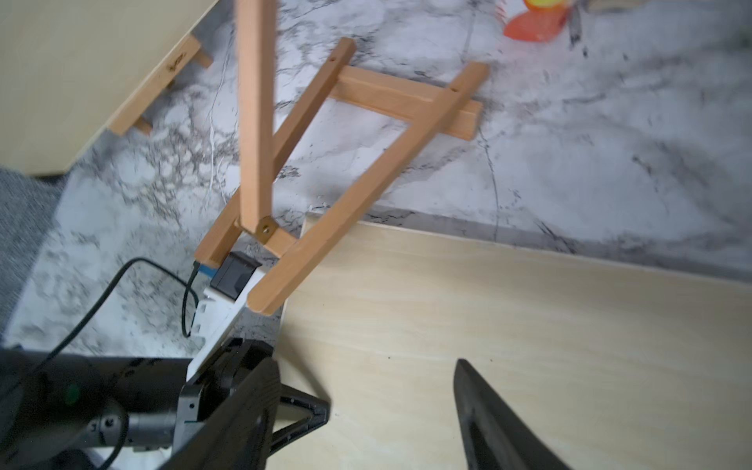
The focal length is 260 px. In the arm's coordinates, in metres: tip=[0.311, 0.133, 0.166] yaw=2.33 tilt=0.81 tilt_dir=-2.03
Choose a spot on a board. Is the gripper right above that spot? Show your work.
Board: at (612, 349)
Spot straight below the gripper: (427, 339)
Gap right in the image ≈ 0.131 m
Gap up in the image ≈ -0.002 m
Image right, in the arm's axes = (cos(yaw), sin(yaw)) = (cos(2.33), sin(2.33)) = (-0.688, 0.725)
Image up, in the arm's axes = (-sin(yaw), cos(yaw)) = (-0.725, -0.688)
Move = gap right · image right + gap up · image up = 0.131 · (-0.688, 0.725) + (-0.002) · (-0.725, -0.688) = (-0.089, 0.096) m
New position = tip + move = (0.311, 0.133) + (-0.089, 0.096) = (0.222, 0.229) m
Length of the move = √((-0.089)² + 0.096²) = 0.131 m
Lined up (within 0.02 m)? 0.131 ≥ 0.02, so no
